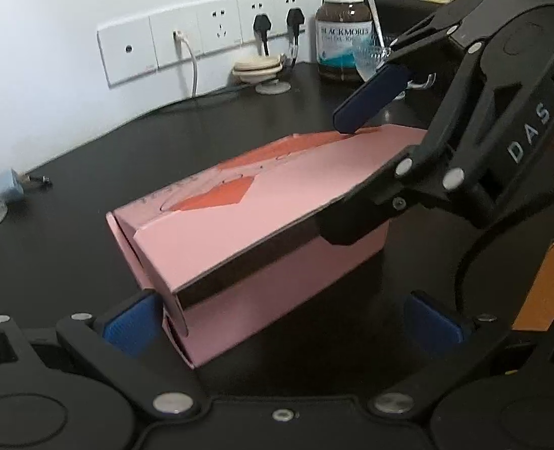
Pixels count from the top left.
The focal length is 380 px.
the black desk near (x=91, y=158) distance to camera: 46.6 centimetres
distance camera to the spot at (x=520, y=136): 8.8 centimetres
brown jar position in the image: (x=344, y=37)
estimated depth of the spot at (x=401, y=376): 20.4 centimetres
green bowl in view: no
